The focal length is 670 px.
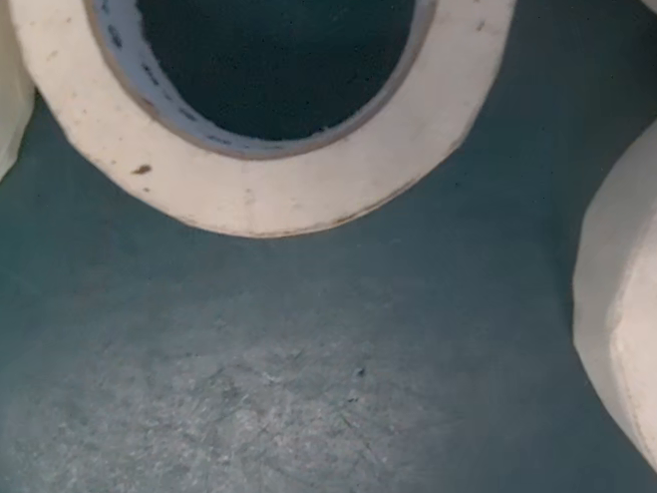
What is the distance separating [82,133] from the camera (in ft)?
0.529

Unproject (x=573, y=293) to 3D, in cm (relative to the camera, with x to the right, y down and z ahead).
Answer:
(7.1, 1.4, 20.1)

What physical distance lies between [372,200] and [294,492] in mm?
100

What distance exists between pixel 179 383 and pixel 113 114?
0.083 meters

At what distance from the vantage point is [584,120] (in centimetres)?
19.4

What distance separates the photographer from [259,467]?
20.9 cm

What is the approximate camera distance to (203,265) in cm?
20.0

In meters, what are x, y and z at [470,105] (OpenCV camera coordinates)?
(0.032, -0.029, 0.159)

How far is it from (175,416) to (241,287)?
0.045 m

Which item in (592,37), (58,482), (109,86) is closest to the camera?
(109,86)

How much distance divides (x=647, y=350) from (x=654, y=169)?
42 millimetres

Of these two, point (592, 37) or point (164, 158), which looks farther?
point (592, 37)

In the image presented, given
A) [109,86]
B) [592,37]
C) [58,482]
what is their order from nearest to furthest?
[109,86], [592,37], [58,482]

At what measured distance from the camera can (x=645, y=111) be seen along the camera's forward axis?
19.4 cm

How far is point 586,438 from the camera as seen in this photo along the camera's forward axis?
0.207 meters

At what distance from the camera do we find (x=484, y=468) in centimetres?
20.9

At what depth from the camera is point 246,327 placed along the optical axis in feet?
0.666

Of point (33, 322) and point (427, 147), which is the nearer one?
point (427, 147)

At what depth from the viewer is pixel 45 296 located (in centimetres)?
20.2

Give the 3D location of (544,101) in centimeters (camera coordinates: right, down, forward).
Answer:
(5.9, -3.6, 19.3)

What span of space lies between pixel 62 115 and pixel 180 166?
0.031m

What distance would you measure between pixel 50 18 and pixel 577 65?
0.448ft

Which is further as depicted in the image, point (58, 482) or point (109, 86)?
point (58, 482)
